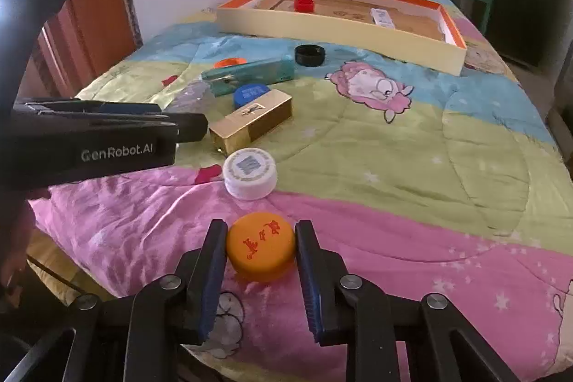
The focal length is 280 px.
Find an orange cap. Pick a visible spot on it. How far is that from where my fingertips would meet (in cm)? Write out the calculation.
Where the fingertips would meet: at (265, 232), depth: about 12.9 cm
Orange cap: at (259, 246), depth: about 11.1 cm
Ahead = object depth - fingertip depth = 11.1 - 12.9 = -1.8 cm
Right of the fingertips: about -0.3 cm
Down from the fingertips: about 0.1 cm
Total distance = sqrt(ahead^2 + right^2 + down^2) = sqrt((-1.8)^2 + (-0.3)^2 + 0.1^2) = 1.8 cm
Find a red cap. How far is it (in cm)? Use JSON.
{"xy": [305, 6], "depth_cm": 36.1}
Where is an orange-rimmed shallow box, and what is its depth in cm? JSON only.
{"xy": [351, 14], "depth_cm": 36.2}
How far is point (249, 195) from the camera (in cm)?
15.3
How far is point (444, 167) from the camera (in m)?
0.16
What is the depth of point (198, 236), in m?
0.14
